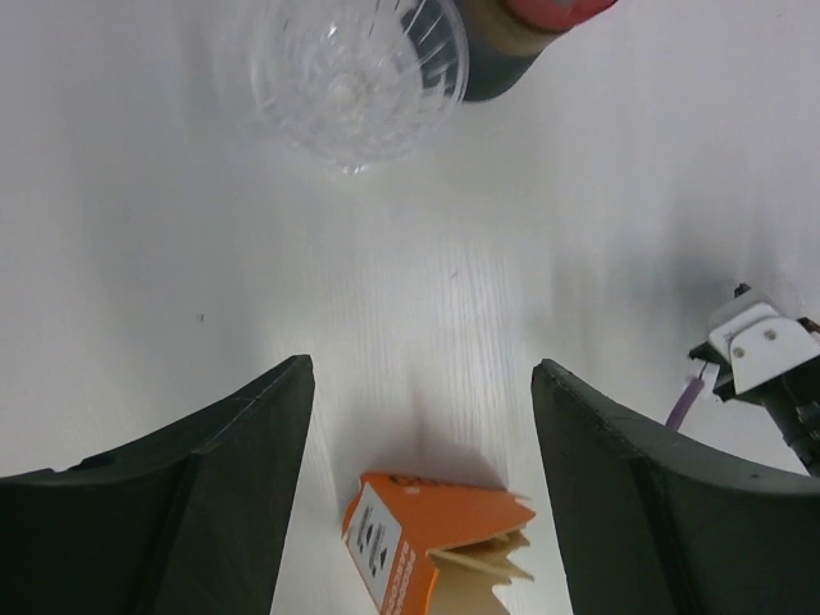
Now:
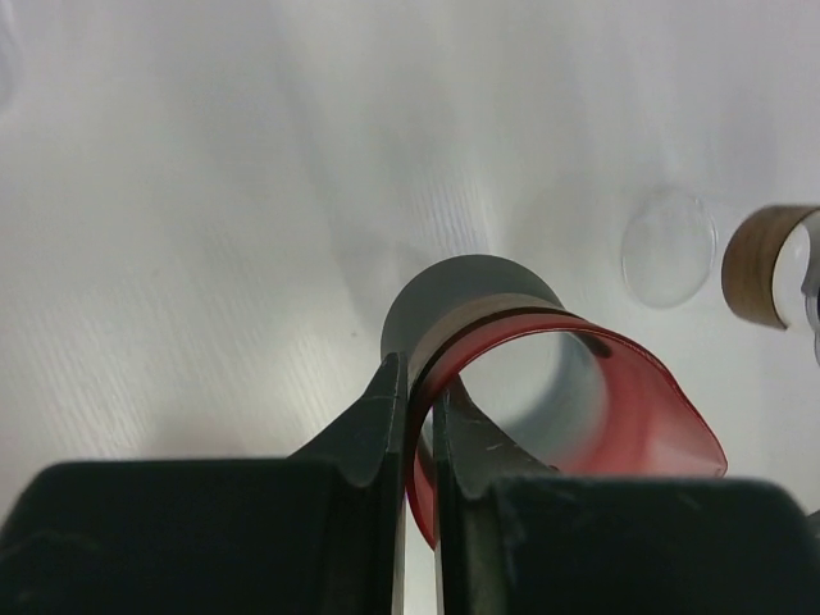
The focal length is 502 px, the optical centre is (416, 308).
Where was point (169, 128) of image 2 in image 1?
[490, 182]
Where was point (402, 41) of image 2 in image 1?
[634, 152]
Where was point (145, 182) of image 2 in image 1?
[468, 214]
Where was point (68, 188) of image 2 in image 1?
[423, 210]
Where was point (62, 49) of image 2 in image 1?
[445, 122]
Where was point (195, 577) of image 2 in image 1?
on the gripper
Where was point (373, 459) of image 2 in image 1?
on the gripper
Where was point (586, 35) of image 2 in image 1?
[741, 167]
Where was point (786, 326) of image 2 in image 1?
out of view
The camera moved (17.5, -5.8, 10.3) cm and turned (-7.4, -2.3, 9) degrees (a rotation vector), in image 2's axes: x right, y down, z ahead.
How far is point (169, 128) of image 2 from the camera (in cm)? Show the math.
Match in image 1: (490, 182)
Lens distortion: small
With the camera's turn undone = (490, 182) rotated by (7.4, 2.3, -9) degrees = (487, 97)
Disparity in x = 487 − 169 = 318 px
Pixels from centre = 487 − 416 = 71 px
Depth = (focal length × move right − pixels from centre × move ahead) ÷ disparity = (502 × 17.5 − 71 × 10.3) ÷ 318 = (8785 − 731.3) ÷ 318 = 8053.7 ÷ 318 = 25.3 cm
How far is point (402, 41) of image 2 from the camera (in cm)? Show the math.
Match in image 1: (634, 152)
Lens distortion: small
With the camera's turn undone = (634, 152) rotated by (7.4, 2.3, -9) degrees = (637, 37)
Disparity in x = 637 − 402 = 235 px
Pixels from centre = 637 − 416 = 221 px
Depth = (focal length × move right − pixels from centre × move ahead) ÷ disparity = (502 × 17.5 − 221 × 10.3) ÷ 235 = (8785 − 2276.3) ÷ 235 = 6508.7 ÷ 235 = 27.7 cm
